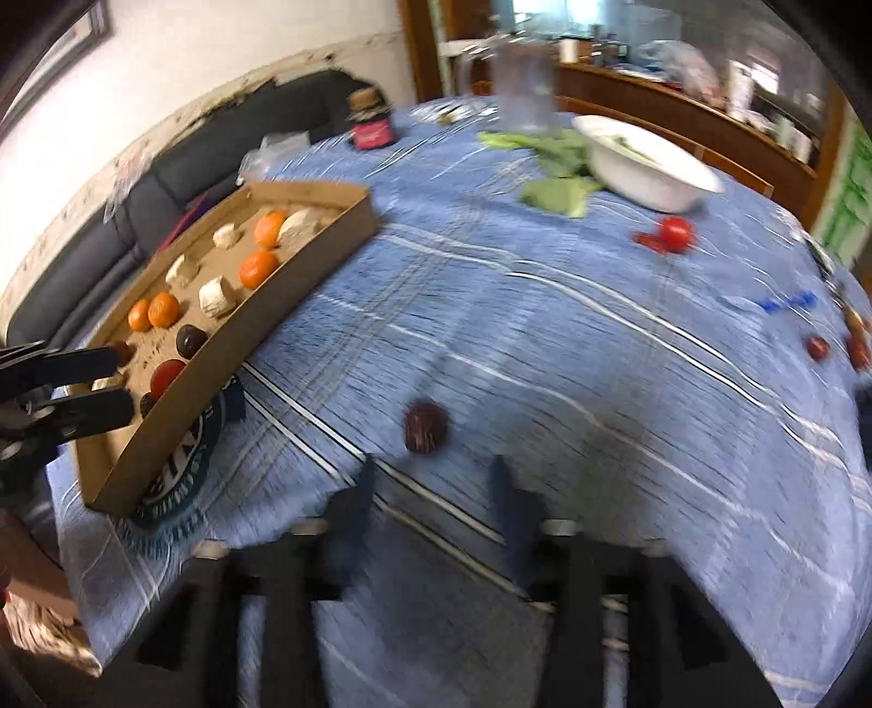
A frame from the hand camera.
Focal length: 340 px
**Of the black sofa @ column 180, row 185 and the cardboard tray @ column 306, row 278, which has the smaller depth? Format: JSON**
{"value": "cardboard tray"}

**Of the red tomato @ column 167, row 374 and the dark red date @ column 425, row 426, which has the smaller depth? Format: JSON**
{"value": "dark red date"}

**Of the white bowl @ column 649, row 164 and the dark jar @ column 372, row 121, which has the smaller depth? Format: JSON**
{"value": "white bowl"}

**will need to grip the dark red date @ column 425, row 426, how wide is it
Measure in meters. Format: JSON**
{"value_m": 0.021}

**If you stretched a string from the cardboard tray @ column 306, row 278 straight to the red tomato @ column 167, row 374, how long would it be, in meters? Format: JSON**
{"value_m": 0.115}

